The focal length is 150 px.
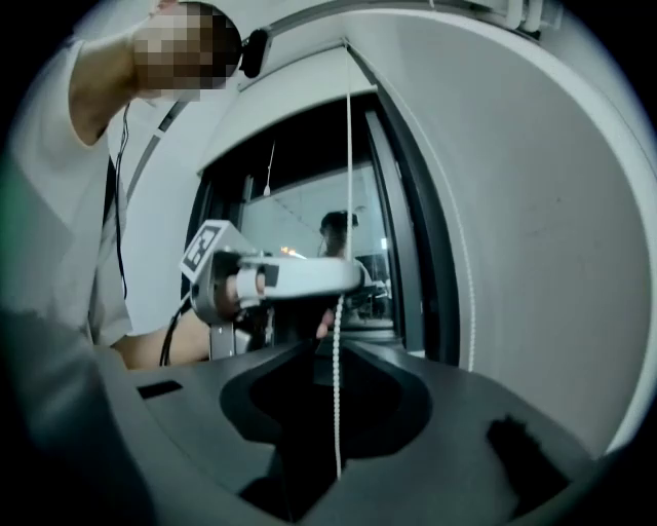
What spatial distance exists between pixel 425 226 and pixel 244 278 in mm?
261

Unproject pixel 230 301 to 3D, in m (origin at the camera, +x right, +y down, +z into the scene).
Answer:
(-0.095, 0.036, 0.131)

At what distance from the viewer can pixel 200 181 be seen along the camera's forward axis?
1.636 ft

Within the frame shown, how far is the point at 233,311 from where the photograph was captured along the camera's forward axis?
132 mm

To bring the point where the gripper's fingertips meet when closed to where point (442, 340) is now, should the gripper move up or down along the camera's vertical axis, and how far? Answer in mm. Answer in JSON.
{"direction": "down", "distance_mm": 63}

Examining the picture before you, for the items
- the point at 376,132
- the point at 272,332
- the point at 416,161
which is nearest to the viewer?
the point at 272,332

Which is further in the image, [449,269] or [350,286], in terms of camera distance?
[449,269]

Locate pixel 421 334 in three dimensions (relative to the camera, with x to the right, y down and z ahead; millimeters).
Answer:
(159, 123, 233)

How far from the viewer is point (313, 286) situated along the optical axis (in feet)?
0.38

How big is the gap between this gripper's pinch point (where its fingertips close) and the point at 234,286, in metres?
0.09

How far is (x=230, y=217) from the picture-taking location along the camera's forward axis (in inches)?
24.29

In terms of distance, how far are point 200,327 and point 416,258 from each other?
328 mm

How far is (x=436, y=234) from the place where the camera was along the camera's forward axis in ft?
0.70

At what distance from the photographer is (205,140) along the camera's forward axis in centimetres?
49.1

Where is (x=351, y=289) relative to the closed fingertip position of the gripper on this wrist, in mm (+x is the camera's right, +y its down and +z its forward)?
(24, -33, 11)

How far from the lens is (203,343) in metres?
0.13

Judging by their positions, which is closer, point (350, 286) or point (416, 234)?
point (350, 286)

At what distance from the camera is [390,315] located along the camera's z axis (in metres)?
0.33

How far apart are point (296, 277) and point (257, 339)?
0.07 meters

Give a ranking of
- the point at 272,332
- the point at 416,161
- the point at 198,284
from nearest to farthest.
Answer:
1. the point at 198,284
2. the point at 272,332
3. the point at 416,161

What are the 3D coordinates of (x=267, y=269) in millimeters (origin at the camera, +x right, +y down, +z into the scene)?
(-52, 5, 122)

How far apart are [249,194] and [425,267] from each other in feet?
2.60

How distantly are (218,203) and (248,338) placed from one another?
26.85 inches

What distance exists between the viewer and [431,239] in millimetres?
216

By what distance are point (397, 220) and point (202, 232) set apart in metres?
0.31

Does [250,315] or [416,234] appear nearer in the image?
[250,315]

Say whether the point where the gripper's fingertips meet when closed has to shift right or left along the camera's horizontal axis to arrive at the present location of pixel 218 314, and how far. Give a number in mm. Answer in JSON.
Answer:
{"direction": "left", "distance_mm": 89}
